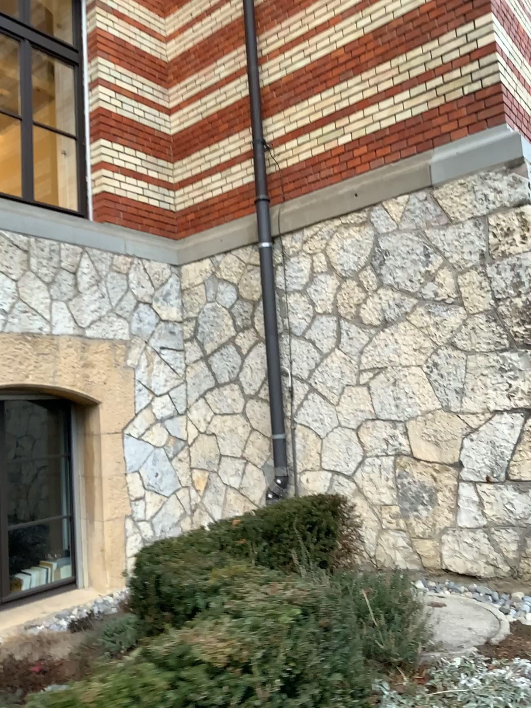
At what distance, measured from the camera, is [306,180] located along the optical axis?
16.2 feet

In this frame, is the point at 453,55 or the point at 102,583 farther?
the point at 102,583

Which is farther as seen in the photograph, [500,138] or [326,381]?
[326,381]

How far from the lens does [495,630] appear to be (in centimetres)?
314

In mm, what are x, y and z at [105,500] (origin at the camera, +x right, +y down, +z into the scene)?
(-1308, 1268, 4852)

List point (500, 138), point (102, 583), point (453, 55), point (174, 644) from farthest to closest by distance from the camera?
point (102, 583) > point (453, 55) > point (500, 138) > point (174, 644)

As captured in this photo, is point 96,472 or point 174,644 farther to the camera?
point 96,472

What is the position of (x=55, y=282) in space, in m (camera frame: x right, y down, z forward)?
(-1.66, -0.51, 4.68)

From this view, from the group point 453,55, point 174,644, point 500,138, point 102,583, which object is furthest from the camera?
point 102,583

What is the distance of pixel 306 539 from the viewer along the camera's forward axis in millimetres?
3375

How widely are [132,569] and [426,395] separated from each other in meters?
2.39

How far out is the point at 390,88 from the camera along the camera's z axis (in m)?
4.46

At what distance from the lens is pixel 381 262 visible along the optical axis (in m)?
4.34

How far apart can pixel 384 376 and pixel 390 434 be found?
419mm

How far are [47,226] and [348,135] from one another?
8.25ft

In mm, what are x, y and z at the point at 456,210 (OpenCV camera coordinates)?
(1297, -919, 3986)

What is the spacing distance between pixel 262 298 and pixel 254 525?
2224 mm

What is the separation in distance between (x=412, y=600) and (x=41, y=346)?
3153 millimetres

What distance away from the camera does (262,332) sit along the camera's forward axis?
488 centimetres

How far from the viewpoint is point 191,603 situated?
1.97 meters

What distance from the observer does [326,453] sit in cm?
457

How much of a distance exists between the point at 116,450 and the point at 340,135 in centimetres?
316

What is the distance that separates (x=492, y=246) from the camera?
3.84 m
